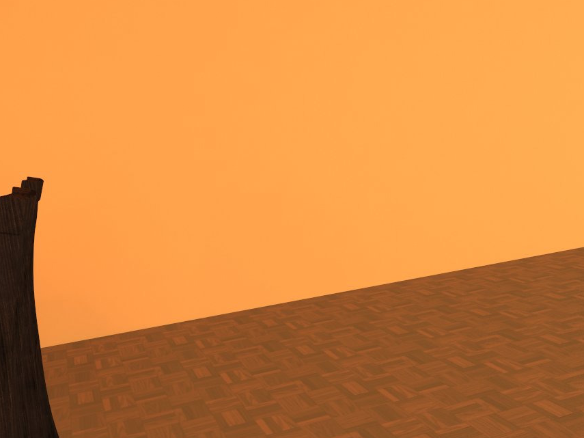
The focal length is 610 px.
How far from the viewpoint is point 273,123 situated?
301 cm

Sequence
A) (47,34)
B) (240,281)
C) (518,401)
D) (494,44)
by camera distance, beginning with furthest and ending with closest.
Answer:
1. (494,44)
2. (240,281)
3. (47,34)
4. (518,401)

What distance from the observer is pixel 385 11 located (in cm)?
317

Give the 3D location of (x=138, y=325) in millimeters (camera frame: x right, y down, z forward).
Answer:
(-724, 504, 2855)

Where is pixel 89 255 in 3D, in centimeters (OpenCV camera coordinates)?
(-93, 17, 274)

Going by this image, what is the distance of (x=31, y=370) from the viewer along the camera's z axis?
1328mm

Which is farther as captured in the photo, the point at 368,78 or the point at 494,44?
the point at 494,44

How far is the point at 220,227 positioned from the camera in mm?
2958

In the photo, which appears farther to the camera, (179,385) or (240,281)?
(240,281)

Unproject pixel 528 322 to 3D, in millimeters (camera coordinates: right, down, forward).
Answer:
(966, 424, 2527)

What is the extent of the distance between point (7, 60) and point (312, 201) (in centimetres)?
156

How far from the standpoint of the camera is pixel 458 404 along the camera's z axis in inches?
72.9

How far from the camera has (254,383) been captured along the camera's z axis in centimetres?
212

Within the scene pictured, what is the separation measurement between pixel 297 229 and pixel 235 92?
0.76 metres

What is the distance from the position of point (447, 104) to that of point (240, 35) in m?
1.22

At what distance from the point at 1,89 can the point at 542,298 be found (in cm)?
258

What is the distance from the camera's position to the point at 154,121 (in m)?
2.79

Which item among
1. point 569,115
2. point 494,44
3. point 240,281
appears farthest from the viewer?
point 569,115

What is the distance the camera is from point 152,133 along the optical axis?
9.16ft

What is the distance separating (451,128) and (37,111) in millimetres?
2151

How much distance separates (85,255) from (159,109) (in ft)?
2.46

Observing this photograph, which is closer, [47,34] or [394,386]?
[394,386]

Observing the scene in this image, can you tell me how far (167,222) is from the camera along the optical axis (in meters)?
2.86
